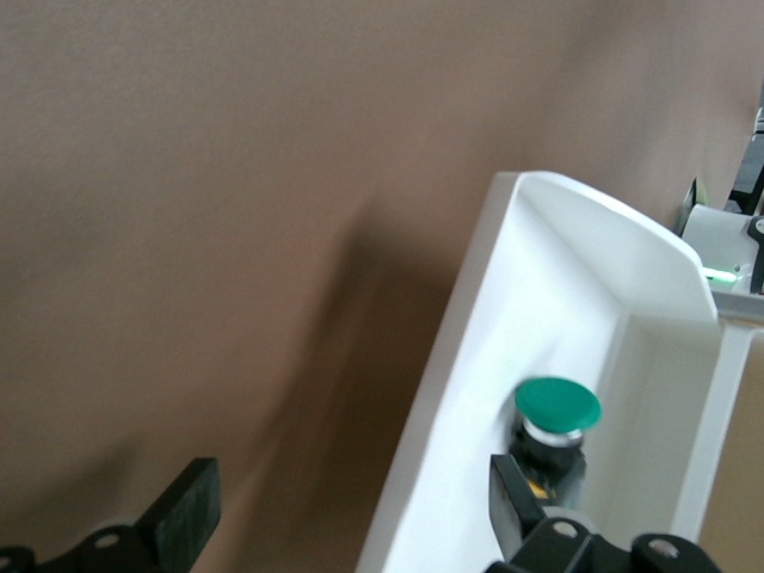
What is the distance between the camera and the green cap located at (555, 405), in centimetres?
I'd say 22 centimetres.

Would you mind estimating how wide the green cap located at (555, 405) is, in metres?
I'd estimate 0.04 metres.

